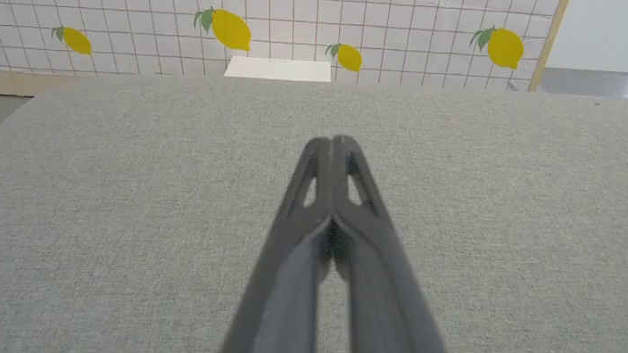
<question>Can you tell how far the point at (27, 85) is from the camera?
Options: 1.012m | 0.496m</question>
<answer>1.012m</answer>
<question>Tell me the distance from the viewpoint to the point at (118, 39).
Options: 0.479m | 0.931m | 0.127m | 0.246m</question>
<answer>0.931m</answer>
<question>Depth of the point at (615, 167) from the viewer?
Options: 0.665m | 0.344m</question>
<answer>0.344m</answer>
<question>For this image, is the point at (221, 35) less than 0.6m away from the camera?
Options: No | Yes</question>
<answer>No</answer>
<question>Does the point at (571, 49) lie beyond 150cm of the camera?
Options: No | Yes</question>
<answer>No</answer>
